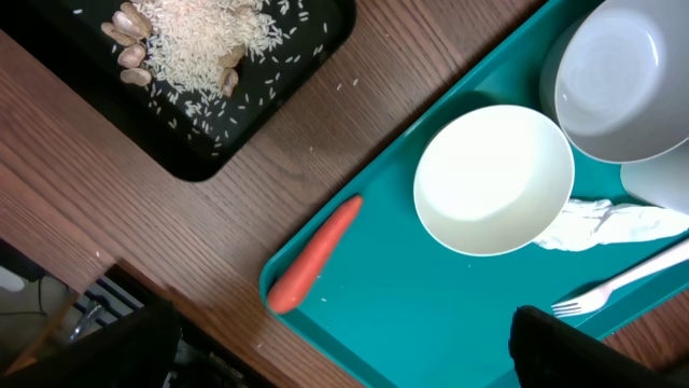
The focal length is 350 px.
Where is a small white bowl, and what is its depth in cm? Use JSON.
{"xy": [493, 179], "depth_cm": 30.1}
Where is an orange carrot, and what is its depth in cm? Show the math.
Pixel: (291, 289)
Endpoints: (273, 311), (362, 200)
Size in pixels = √((362 − 273)² + (311 − 200)²) = 142 px
Actual size ≈ 13.2 cm
Distance = focal length × actual size / size in pixels = 350 × 13.2 / 142 = 32.5 cm
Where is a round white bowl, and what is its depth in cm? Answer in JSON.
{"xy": [616, 96], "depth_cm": 28.0}
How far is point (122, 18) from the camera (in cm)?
25.5
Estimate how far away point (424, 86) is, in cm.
28.4
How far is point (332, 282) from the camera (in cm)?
34.7
